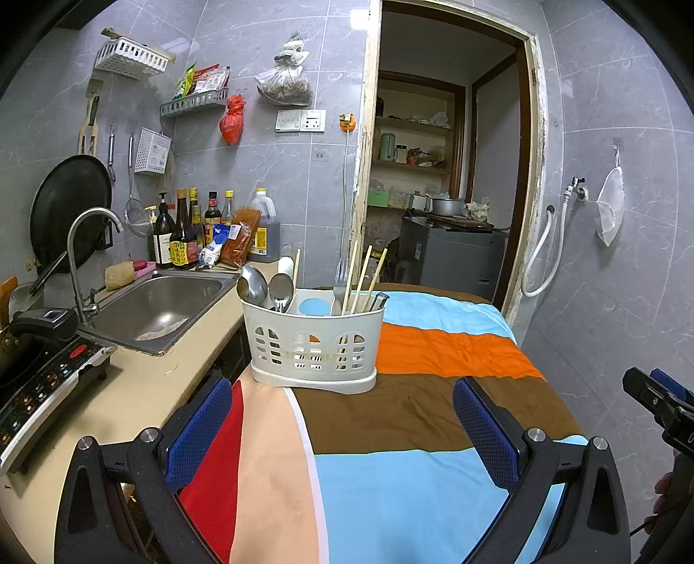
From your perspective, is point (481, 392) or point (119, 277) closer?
point (481, 392)

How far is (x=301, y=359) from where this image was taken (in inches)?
13.42

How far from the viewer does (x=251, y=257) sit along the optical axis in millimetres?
875

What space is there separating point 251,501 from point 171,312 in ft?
2.462

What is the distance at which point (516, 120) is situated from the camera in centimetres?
101.9

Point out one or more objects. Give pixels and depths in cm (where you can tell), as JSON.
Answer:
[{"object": "table", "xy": [433, 411], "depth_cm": 32.8}, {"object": "open doorway", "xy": [438, 195]}, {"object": "induction cooker", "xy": [44, 385]}, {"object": "steel sink", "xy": [160, 303], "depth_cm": 72.5}, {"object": "white plastic utensil caddy", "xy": [312, 347], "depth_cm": 33.0}]

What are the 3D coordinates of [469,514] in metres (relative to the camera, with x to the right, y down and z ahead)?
(0.124, 0.209, 0.178)

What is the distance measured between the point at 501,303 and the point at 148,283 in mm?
1407

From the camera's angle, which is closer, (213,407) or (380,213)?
(213,407)

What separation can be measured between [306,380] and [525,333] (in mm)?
1137

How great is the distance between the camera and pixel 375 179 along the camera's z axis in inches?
81.90

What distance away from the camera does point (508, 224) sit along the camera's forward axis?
4.211ft

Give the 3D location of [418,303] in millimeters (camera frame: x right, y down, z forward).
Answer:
(180, 4, 627)

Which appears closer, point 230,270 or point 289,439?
point 289,439

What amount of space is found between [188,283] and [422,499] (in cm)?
81.5

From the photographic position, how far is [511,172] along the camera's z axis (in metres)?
1.191

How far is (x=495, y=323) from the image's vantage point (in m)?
0.591

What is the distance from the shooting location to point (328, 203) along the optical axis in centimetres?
89.2
